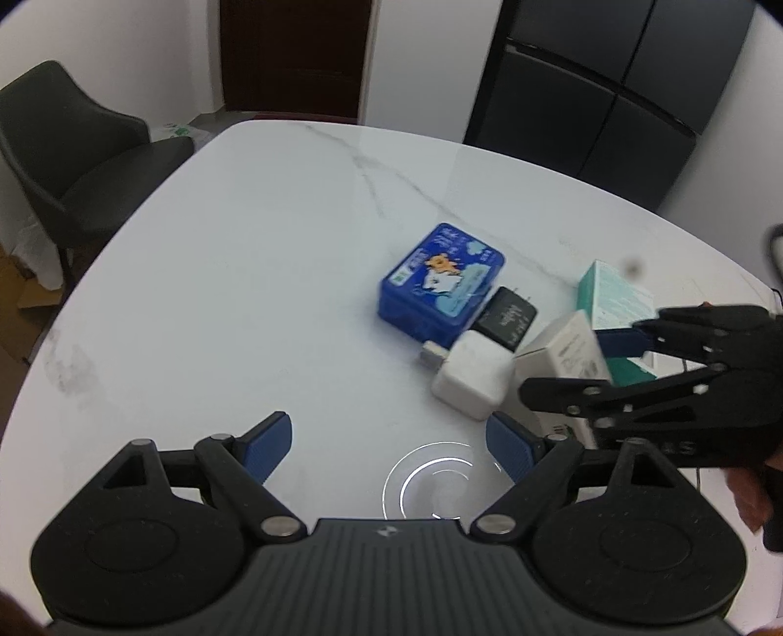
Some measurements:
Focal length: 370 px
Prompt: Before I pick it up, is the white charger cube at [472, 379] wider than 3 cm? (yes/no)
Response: Yes.

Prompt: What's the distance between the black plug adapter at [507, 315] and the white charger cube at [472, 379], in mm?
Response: 65 mm.

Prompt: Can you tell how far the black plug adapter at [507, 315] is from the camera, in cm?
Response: 24.1 cm.

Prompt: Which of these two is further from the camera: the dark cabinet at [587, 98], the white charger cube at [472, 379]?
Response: The dark cabinet.

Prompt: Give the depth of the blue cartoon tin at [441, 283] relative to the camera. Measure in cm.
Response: 23.2 cm.

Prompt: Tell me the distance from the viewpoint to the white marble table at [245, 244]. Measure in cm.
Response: 27.2 cm.

